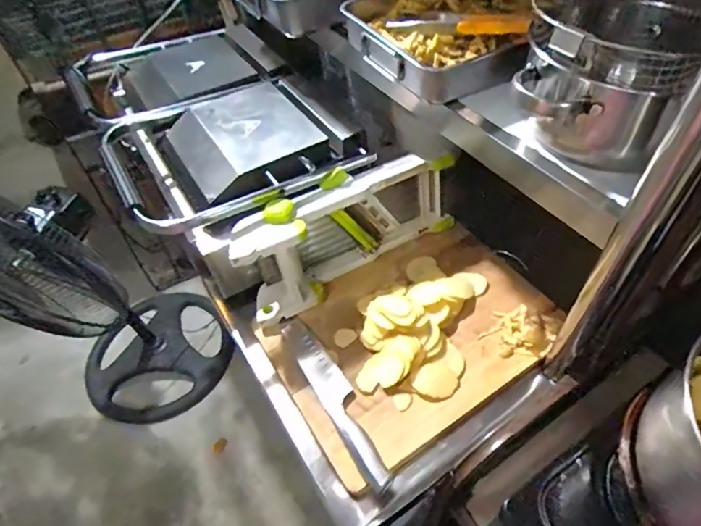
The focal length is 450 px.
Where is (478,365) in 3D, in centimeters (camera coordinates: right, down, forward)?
(17.7, 14.2, 61.5)

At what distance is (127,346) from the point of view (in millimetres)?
1473

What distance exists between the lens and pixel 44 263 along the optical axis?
1280 mm

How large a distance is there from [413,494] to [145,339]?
3.959 ft

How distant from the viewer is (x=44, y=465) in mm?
1414

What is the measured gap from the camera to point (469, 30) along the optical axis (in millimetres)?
582

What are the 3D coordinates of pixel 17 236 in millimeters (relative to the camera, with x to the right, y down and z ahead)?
(-824, -65, 1175)

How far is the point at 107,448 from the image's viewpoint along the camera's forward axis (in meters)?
1.413

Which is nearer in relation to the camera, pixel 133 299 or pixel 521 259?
pixel 521 259

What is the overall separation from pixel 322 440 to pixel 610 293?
15.07 inches

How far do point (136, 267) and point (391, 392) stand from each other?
1286 millimetres

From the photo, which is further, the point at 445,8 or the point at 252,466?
the point at 252,466

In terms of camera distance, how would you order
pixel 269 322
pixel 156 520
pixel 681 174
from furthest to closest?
pixel 156 520 > pixel 269 322 > pixel 681 174

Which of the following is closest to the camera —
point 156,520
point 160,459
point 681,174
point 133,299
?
point 681,174

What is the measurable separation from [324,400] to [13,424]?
5.671ft

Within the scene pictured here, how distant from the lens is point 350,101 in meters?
0.929

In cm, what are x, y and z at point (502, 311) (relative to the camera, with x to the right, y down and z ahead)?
(23.0, 7.3, 67.1)

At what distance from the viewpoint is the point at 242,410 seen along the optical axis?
1.440 meters

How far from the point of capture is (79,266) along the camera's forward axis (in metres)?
1.341

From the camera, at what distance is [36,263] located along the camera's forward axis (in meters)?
1.265

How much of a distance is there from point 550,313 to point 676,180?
33.8 cm

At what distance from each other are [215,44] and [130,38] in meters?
0.220

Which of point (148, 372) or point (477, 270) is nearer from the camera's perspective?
point (477, 270)
